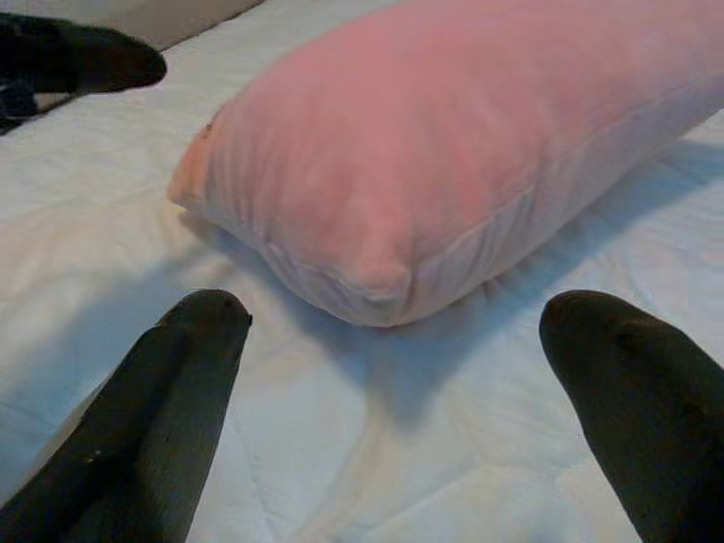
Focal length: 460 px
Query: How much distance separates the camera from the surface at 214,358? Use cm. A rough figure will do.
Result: 8
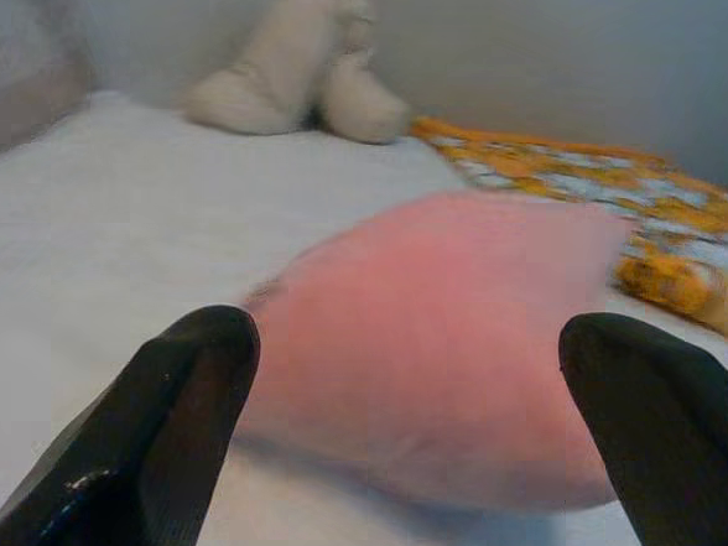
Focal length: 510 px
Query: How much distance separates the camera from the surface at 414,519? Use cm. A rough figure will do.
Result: 30
